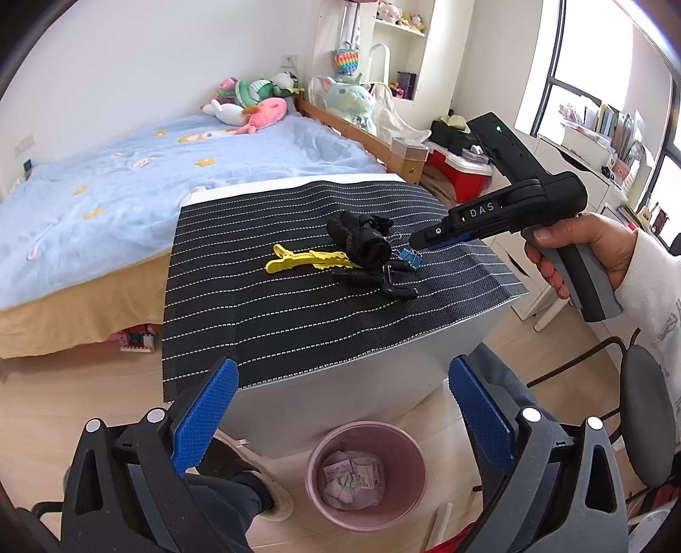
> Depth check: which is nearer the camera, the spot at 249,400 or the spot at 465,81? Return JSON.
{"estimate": "spot at 249,400"}
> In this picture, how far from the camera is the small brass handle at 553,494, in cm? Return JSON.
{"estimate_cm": null}
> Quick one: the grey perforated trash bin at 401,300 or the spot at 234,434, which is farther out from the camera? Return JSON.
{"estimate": null}
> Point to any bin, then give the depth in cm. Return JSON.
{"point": [366, 474], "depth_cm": 46.6}
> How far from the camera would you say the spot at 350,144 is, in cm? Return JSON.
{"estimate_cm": 62.9}
